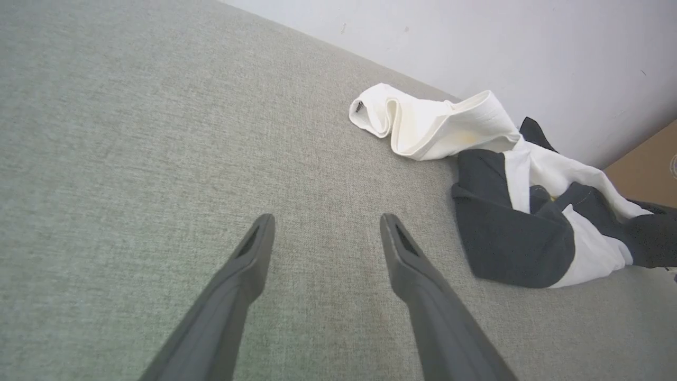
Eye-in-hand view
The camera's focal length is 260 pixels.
Depth-wise, which is further back, the point at (417, 220) or the point at (203, 323)? The point at (417, 220), by depth.
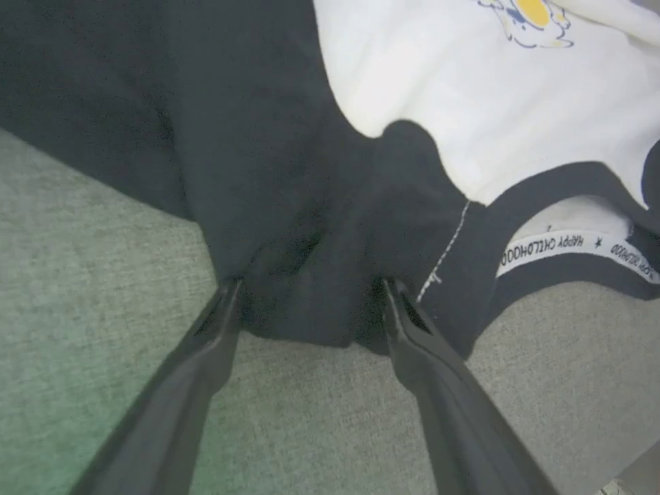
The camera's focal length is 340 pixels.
Depth-wise, which is further back, the point at (575, 73) or the point at (201, 311)? The point at (575, 73), by depth.
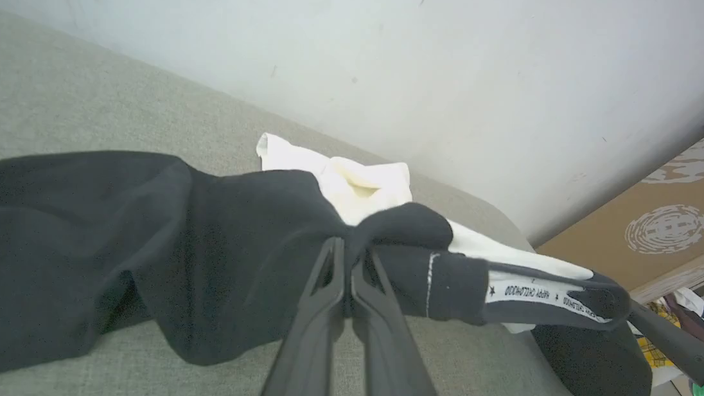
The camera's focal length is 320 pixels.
Depth-wise, which is further back, the point at (192, 207) or the point at (456, 342)? The point at (456, 342), by depth.
